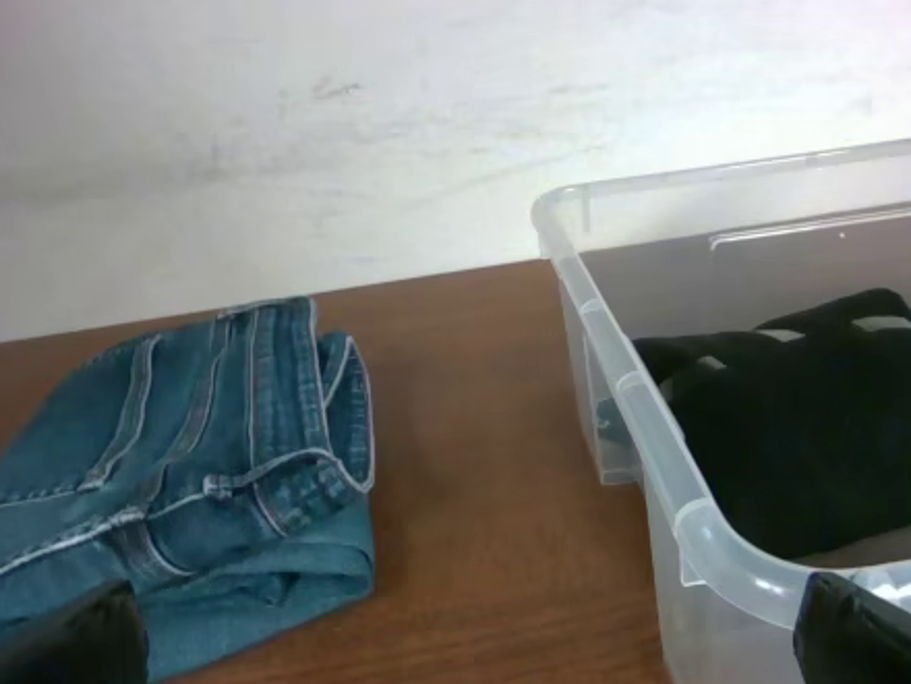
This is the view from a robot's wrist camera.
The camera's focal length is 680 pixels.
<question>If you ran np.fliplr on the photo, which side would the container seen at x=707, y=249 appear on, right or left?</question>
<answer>left</answer>
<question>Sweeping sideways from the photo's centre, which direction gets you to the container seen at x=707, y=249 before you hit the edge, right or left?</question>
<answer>right</answer>
